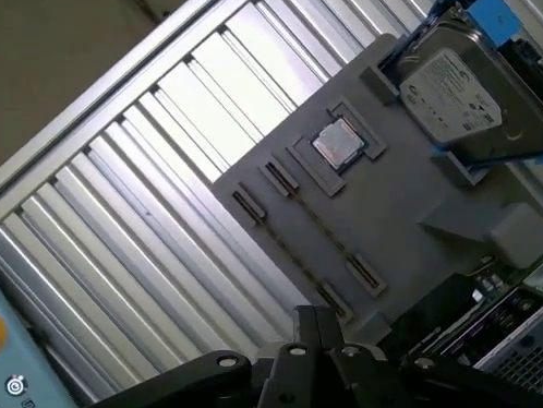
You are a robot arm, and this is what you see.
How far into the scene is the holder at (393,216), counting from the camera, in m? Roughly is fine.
0.37

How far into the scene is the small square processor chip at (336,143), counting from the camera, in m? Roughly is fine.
0.36

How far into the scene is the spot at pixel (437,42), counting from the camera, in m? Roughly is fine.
0.25

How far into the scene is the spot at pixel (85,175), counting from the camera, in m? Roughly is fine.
0.38

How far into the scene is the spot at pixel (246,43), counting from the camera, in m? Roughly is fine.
0.37

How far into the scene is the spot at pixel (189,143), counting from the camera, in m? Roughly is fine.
0.38

